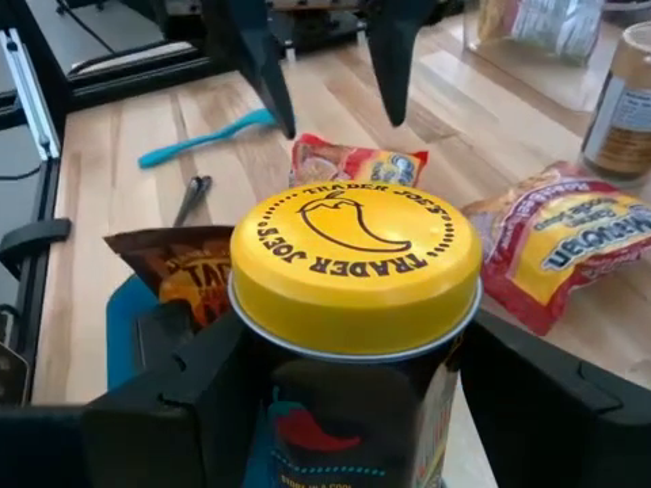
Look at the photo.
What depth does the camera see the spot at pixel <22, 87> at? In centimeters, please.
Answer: 49.1cm
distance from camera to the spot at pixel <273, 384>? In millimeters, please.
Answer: 83mm
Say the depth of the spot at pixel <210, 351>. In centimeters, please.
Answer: 7.6cm
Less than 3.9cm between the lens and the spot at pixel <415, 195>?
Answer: No
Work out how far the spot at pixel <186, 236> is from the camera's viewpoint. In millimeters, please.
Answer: 200mm
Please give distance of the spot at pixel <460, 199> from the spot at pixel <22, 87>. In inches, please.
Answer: 19.4in
